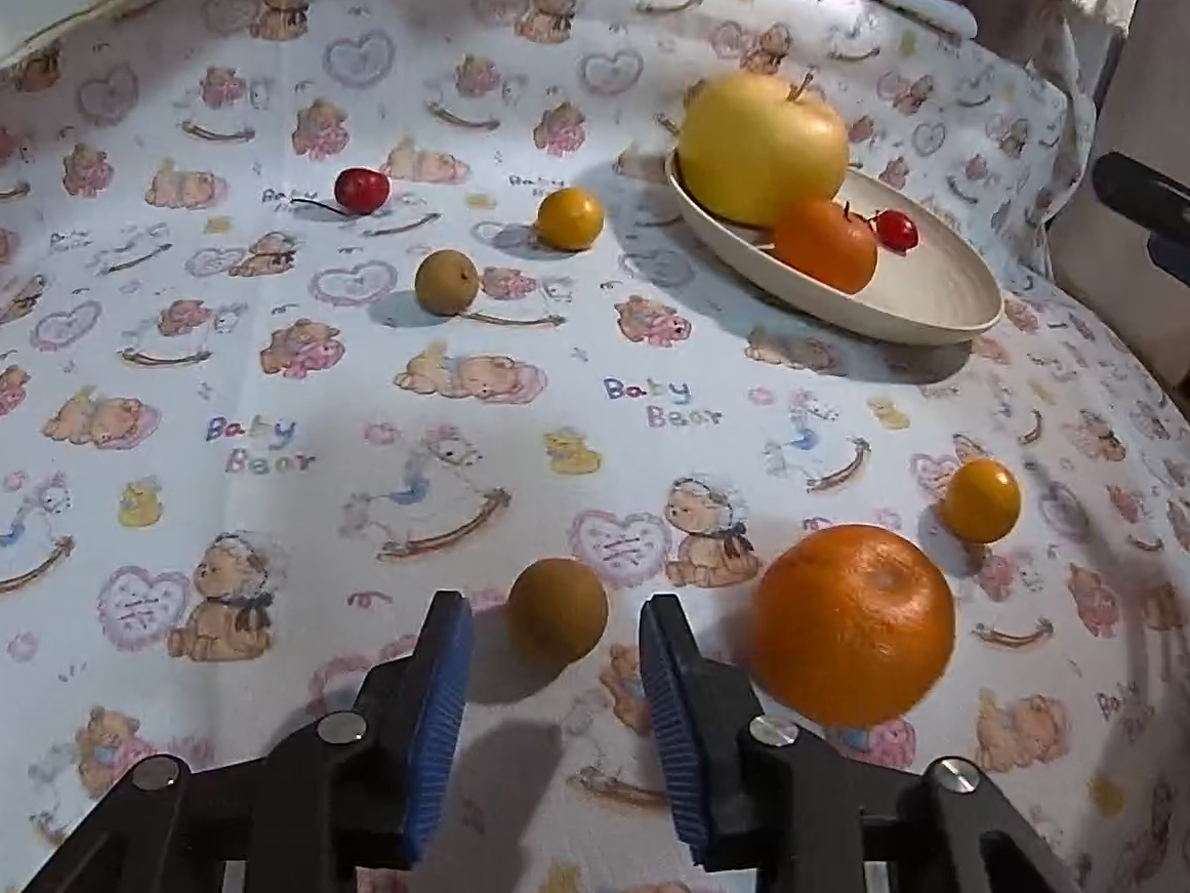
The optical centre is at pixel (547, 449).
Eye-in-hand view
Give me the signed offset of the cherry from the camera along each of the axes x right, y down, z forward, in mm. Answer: (-86, -120, 264)
